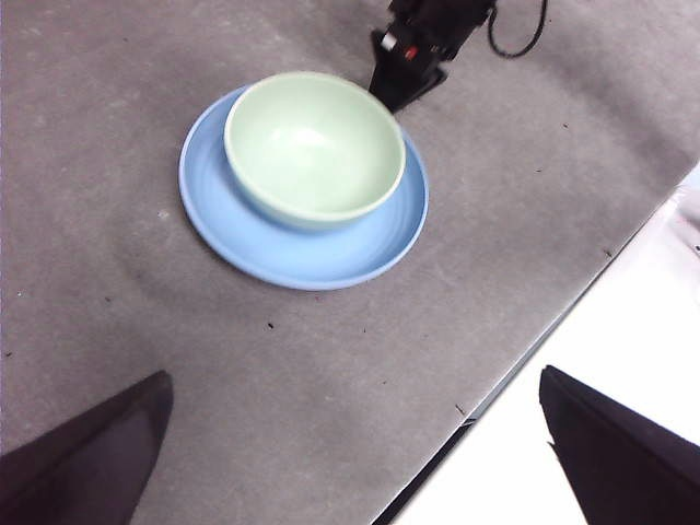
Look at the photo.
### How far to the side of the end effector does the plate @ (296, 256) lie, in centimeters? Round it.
5 cm to the left.

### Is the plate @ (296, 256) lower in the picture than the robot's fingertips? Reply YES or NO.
NO.

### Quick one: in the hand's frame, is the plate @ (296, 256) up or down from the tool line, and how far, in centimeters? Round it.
7 cm down.

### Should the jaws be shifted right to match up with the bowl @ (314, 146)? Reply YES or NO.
NO.

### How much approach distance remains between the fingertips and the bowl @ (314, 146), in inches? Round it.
Around 14 in.

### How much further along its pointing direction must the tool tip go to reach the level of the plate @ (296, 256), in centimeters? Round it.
Around 27 cm.

